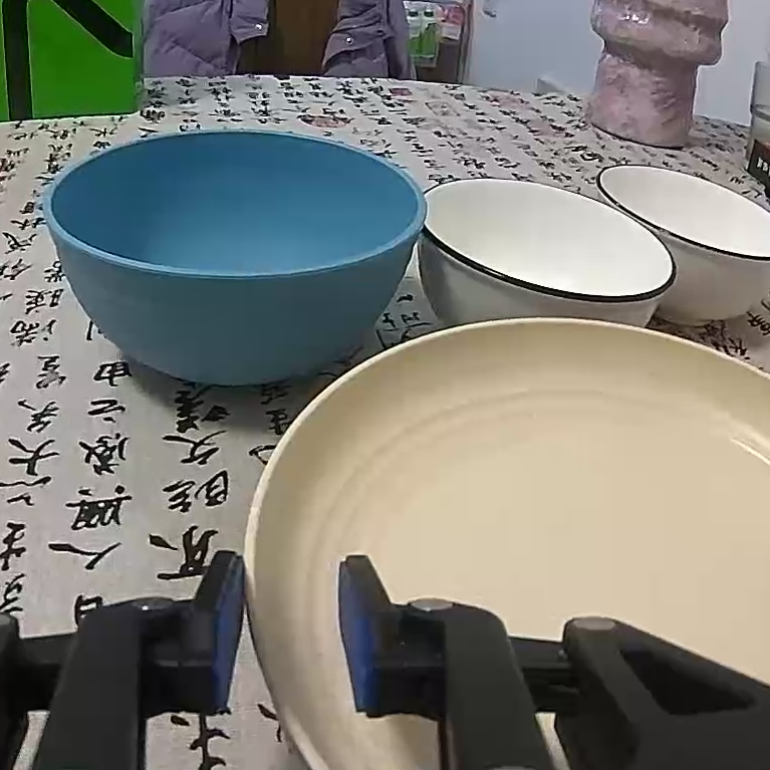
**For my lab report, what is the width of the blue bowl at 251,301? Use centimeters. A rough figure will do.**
That'd be about 12 centimeters.

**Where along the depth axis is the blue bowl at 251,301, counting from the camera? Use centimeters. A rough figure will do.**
About 24 centimeters from the camera.

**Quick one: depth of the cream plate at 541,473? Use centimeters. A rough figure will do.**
Estimated at 22 centimeters.

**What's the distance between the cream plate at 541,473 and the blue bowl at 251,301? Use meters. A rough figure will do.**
About 0.11 meters, straight-line.

